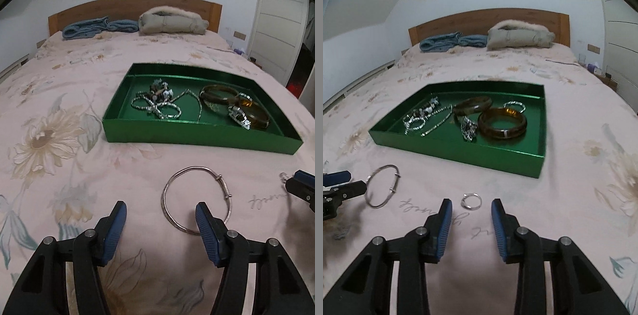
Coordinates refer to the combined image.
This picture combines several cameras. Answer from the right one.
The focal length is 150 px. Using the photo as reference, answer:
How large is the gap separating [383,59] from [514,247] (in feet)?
7.889

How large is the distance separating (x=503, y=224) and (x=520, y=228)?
1.2 cm

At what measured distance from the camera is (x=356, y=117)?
0.378 m

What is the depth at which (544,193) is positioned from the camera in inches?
5.49

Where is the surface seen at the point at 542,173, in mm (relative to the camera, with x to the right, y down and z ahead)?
(69, 18, 157)

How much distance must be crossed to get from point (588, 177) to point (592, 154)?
45 mm

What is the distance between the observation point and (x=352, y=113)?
43.8cm

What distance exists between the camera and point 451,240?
4.64 inches

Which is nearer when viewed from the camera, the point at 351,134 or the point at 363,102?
the point at 351,134

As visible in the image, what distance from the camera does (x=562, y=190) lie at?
5.43 inches

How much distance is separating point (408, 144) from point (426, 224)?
147 millimetres

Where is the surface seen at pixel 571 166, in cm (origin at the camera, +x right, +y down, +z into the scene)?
(11.2, 1.0, 15.7)

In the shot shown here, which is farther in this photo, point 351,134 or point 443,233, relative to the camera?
point 351,134

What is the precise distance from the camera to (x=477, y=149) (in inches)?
6.19

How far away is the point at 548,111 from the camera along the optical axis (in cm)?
24.6

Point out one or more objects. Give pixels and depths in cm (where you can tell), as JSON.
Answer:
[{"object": "watch", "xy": [468, 128], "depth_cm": 21.1}, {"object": "green tray", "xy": [541, 126]}, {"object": "small silver ring", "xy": [472, 201]}, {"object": "folded beige coat", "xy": [520, 35]}, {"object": "blue towel", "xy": [450, 42], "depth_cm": 105.3}]

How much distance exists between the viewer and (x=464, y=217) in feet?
0.435

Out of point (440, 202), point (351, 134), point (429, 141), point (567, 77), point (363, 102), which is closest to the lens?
point (440, 202)
